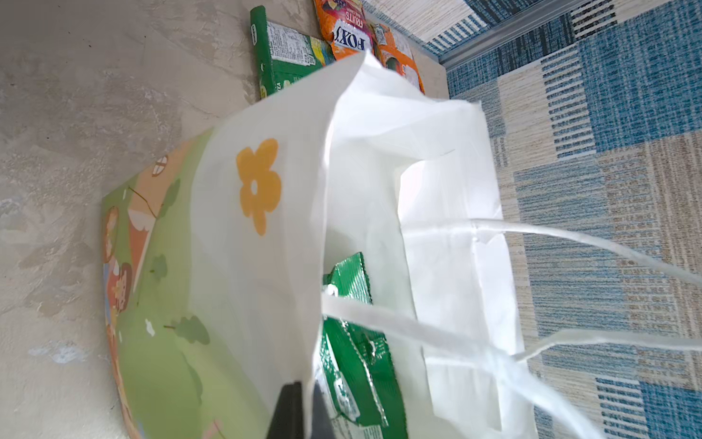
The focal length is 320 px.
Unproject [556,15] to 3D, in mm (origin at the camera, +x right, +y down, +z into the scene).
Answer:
(421, -400, 746)

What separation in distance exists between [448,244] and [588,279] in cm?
65.2

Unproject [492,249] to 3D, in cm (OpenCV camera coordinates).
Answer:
(8.4, 1.7, 21.2)

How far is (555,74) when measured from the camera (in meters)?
0.750

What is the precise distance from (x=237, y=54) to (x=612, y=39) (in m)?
0.713

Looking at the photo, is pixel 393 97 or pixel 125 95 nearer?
pixel 393 97

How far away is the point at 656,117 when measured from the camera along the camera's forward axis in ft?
2.151

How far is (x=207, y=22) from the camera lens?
35.5 cm

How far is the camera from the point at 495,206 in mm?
210

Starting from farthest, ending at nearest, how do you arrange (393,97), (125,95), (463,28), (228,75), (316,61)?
1. (463,28)
2. (316,61)
3. (228,75)
4. (125,95)
5. (393,97)

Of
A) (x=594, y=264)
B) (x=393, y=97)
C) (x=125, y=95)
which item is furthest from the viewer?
(x=594, y=264)

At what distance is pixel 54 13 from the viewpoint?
24.1 cm

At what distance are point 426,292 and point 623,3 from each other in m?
0.765

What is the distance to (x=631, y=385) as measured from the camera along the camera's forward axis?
2.233ft

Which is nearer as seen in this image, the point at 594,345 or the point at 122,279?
the point at 122,279

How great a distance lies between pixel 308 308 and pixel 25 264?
27.2 cm

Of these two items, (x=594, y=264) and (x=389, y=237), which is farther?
(x=594, y=264)

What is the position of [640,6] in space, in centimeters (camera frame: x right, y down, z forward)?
(51.3, -35.9, 66.8)

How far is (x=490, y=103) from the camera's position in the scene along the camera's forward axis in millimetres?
833

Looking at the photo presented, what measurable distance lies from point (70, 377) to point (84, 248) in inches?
3.80

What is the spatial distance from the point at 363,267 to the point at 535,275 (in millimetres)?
652

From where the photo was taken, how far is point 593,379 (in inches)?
28.17

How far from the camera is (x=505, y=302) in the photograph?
0.734 feet
